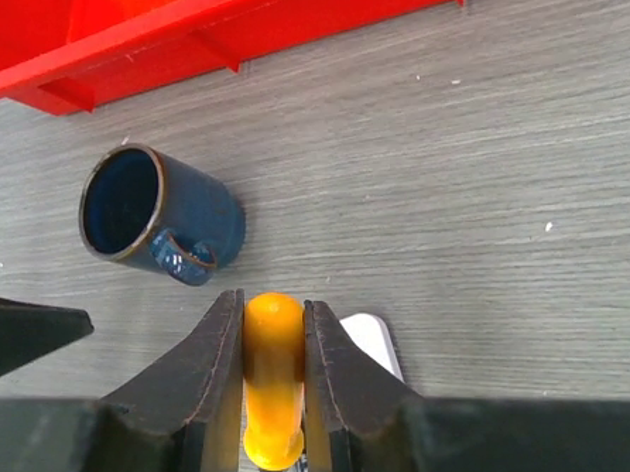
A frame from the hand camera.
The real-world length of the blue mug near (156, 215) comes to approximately 0.09 m.
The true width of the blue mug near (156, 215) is 0.06 m.
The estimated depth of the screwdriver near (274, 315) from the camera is 0.13 m.
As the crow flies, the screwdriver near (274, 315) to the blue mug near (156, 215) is 0.16 m.
